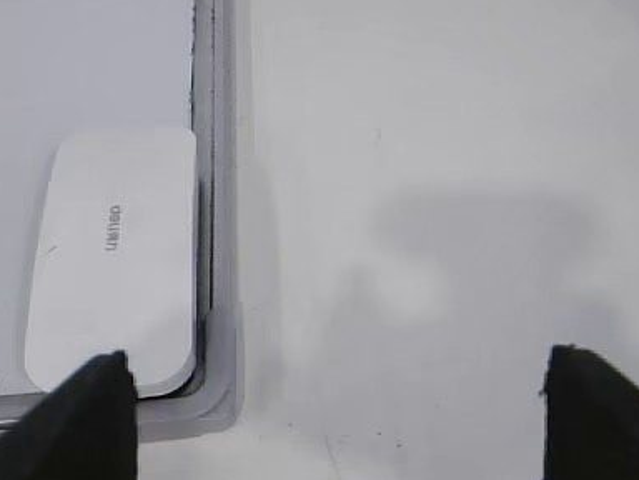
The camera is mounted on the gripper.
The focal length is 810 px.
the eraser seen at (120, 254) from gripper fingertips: 21.7 cm
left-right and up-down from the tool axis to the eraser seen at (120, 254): 8.1 cm to the left, then 6.7 cm down
